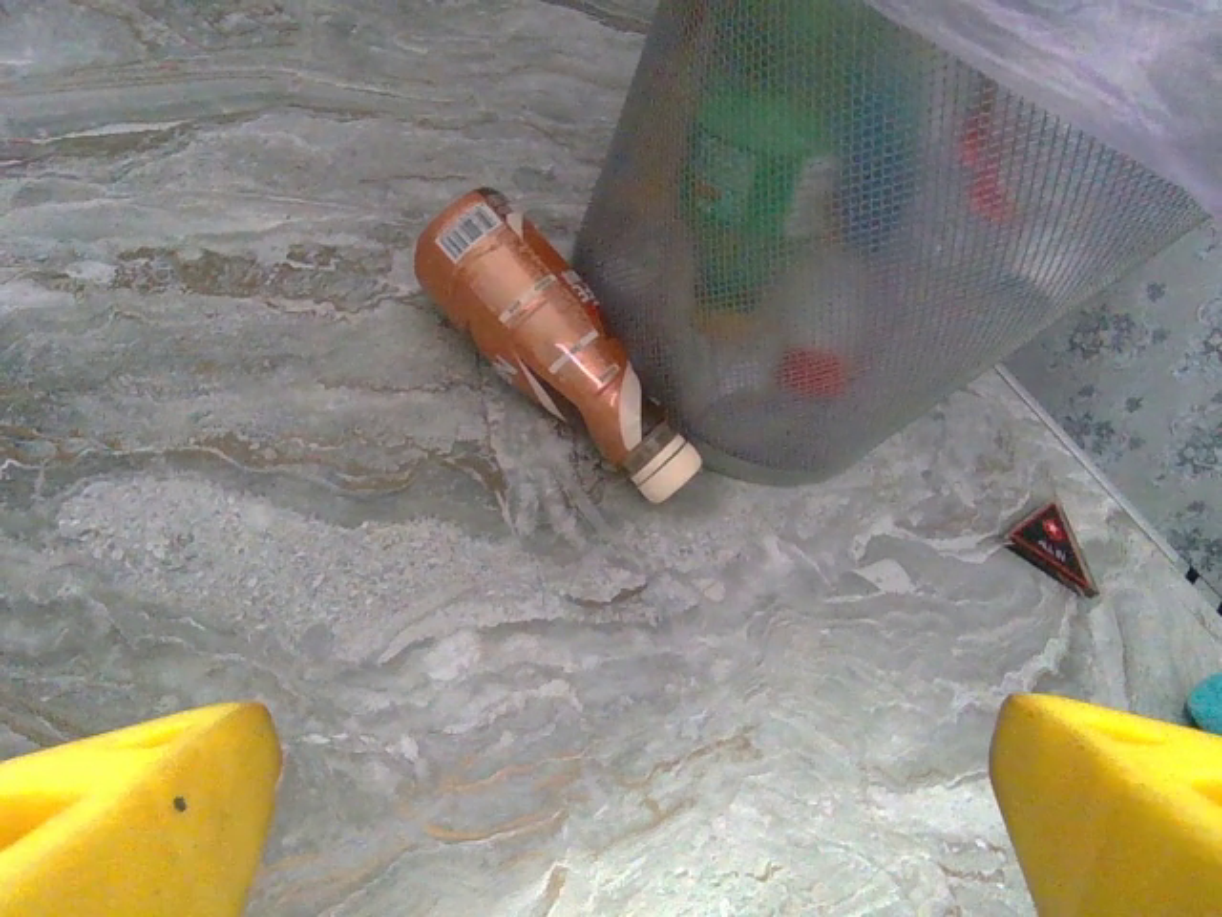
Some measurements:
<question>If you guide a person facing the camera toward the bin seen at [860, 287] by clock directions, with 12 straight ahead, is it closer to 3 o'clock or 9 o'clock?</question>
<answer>9 o'clock</answer>
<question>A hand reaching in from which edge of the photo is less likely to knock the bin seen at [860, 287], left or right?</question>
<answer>left</answer>
